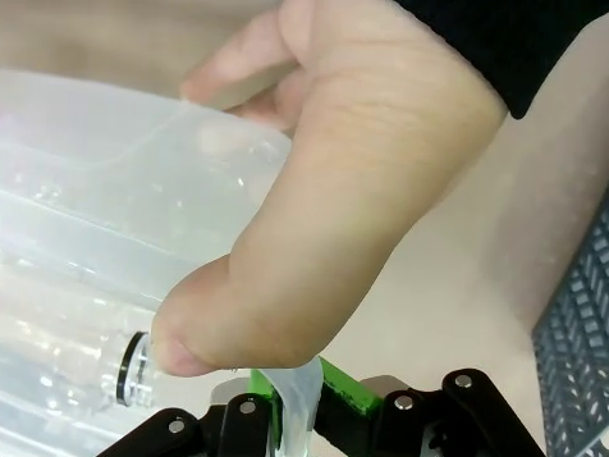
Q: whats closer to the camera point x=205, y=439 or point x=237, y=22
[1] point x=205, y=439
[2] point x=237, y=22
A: [1] point x=205, y=439
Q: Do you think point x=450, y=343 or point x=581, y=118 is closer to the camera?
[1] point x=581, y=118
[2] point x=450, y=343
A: [1] point x=581, y=118
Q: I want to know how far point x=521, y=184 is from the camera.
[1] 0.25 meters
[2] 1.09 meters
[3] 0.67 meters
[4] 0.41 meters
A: [1] 0.25 meters
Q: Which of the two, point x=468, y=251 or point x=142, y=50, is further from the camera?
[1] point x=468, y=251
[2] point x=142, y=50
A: [1] point x=468, y=251
